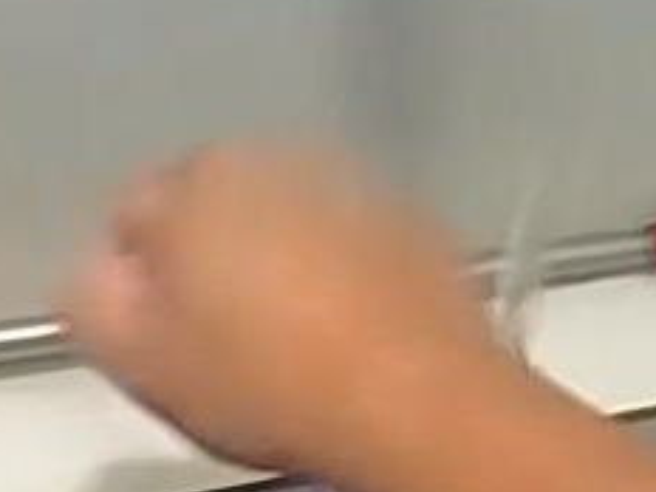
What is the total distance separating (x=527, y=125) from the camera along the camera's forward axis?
0.819m

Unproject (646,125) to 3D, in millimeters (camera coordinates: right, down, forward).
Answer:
(147, -56, 792)

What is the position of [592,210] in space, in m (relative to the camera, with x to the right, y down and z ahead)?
(0.125, -0.017, 0.811)

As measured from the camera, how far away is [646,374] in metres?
0.802

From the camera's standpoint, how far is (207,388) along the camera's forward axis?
413mm

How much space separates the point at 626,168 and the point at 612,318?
0.073 metres

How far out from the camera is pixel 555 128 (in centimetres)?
81.3

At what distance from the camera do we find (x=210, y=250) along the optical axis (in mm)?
417

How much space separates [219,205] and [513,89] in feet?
1.398

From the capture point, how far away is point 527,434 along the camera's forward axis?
36.0cm

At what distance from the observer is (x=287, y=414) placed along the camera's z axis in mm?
396

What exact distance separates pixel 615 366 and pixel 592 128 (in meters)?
0.115

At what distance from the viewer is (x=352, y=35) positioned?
1.940 feet

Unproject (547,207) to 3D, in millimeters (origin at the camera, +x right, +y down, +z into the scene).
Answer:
(106, -19, 821)

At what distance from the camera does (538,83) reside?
31.99 inches
